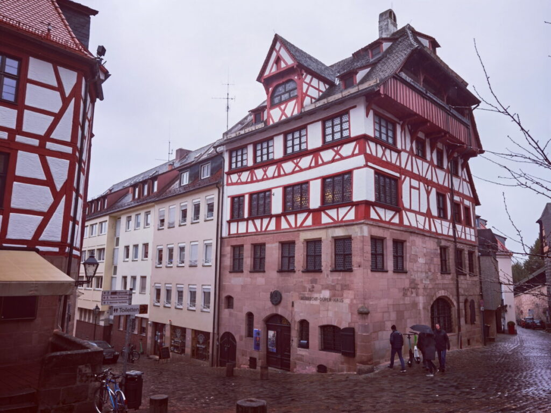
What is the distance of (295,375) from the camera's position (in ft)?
60.1

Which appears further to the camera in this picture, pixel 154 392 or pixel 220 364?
pixel 220 364

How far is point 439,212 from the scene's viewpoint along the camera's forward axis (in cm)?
2358

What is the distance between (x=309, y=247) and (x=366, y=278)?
366 centimetres

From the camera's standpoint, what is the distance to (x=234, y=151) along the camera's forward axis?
26.4m

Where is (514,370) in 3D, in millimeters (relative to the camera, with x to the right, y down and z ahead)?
(9163, 6277, 16234)

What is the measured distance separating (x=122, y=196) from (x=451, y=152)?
3182 centimetres

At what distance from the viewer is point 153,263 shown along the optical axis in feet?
107

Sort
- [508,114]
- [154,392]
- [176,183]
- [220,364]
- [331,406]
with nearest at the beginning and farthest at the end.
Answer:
[508,114] → [331,406] → [154,392] → [220,364] → [176,183]

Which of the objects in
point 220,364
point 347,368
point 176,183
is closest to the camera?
point 347,368

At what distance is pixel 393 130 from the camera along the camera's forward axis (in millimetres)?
20938

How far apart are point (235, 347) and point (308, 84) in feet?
49.4

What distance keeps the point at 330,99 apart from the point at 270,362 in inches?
531

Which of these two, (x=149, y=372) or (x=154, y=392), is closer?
(x=154, y=392)

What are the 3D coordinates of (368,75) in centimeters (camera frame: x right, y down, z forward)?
(468, -660, 2125)

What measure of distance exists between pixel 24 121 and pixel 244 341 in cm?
1560

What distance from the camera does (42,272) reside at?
35.2ft

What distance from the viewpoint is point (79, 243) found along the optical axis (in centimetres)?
1702

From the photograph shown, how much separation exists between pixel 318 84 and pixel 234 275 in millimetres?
11822

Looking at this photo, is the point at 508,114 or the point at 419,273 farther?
the point at 419,273

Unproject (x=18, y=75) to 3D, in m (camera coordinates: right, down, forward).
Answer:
(-7.84, -4.00, 12.93)

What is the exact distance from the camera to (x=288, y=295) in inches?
824

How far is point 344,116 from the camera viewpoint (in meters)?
20.1
